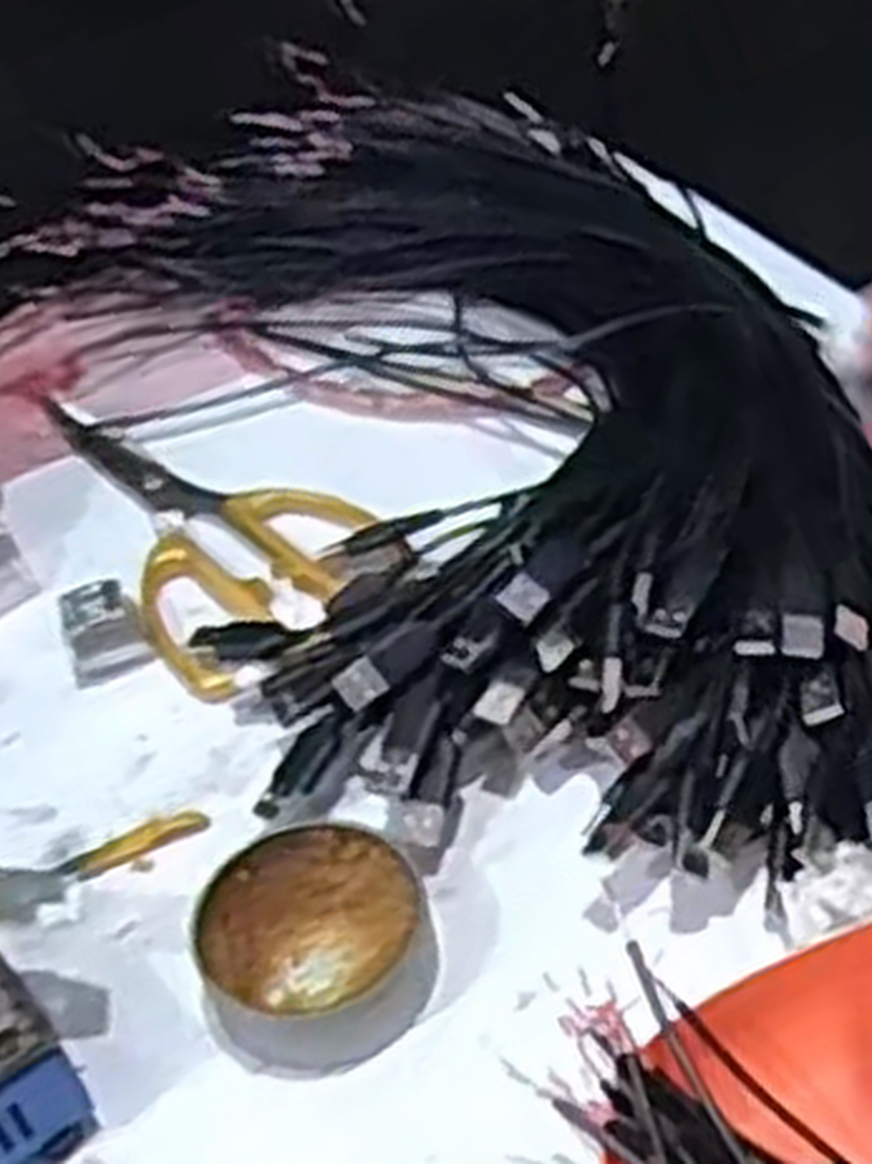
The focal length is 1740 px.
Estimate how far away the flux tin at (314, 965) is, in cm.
49.1
